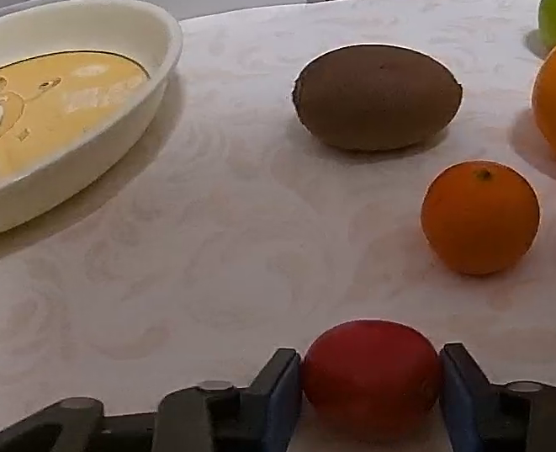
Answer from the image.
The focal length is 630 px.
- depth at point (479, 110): 26 cm.
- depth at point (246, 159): 25 cm.
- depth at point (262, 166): 25 cm.
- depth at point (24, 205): 22 cm.
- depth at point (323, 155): 25 cm.
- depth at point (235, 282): 20 cm.
